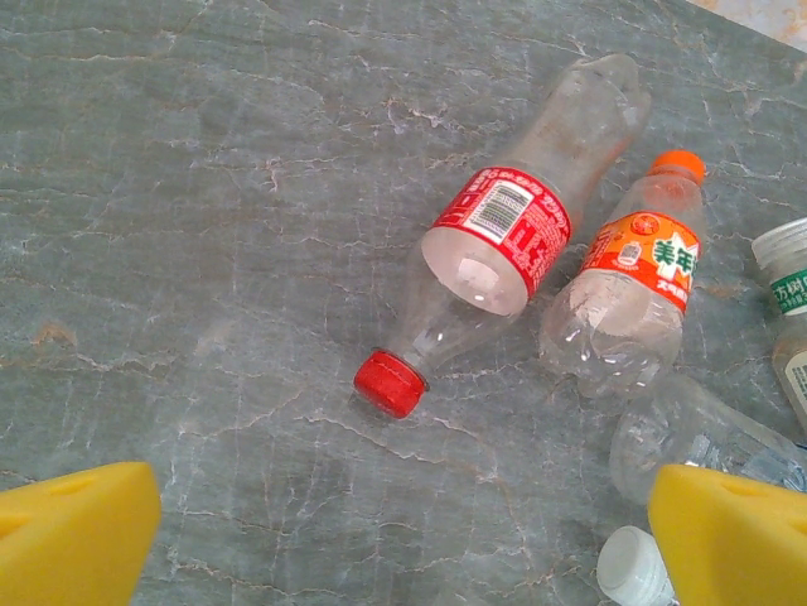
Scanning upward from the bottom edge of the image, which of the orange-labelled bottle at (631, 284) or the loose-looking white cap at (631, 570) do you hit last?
The orange-labelled bottle
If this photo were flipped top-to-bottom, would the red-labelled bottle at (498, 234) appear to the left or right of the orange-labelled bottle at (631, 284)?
Left
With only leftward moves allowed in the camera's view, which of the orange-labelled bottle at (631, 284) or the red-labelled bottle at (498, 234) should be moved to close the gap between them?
The orange-labelled bottle
